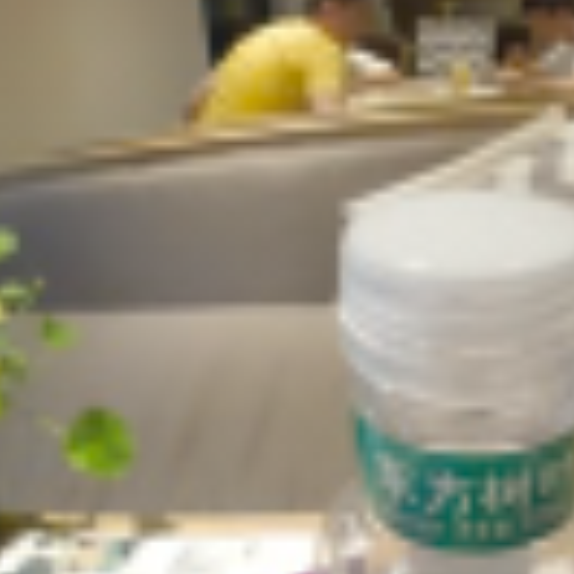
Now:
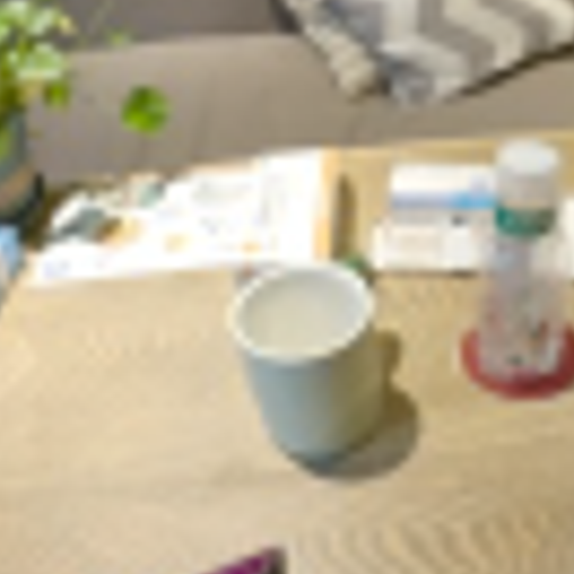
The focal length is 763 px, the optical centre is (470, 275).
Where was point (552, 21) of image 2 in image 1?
out of view
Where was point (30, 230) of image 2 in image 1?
out of view
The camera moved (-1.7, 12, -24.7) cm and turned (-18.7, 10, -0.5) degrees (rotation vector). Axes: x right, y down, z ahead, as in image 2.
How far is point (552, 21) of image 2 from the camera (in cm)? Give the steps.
Match in image 1: out of view, so can't triangulate
Depth by eye: about 135.0 cm
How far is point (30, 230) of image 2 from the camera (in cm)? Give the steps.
Match in image 1: out of view, so can't triangulate
Depth by eye: about 65.7 cm
